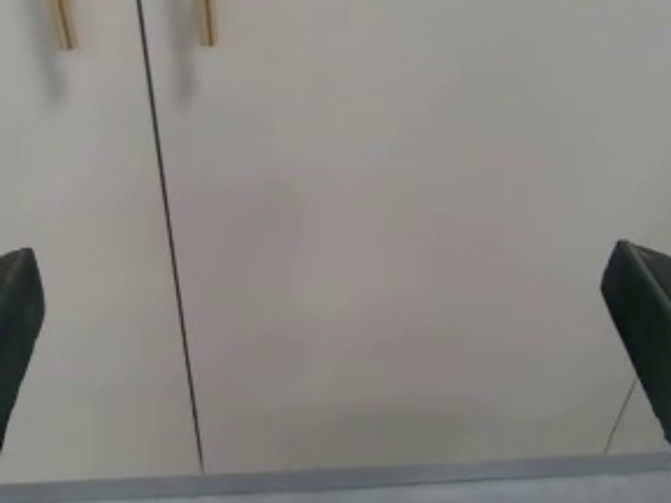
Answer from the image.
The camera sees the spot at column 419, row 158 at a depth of 52.5 centimeters.
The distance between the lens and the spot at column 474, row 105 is 50.6 centimeters.
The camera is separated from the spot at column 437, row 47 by 47.8 centimeters.
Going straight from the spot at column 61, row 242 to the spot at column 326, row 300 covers 20.4 centimeters.
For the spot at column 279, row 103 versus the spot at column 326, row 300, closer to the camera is the spot at column 279, row 103.
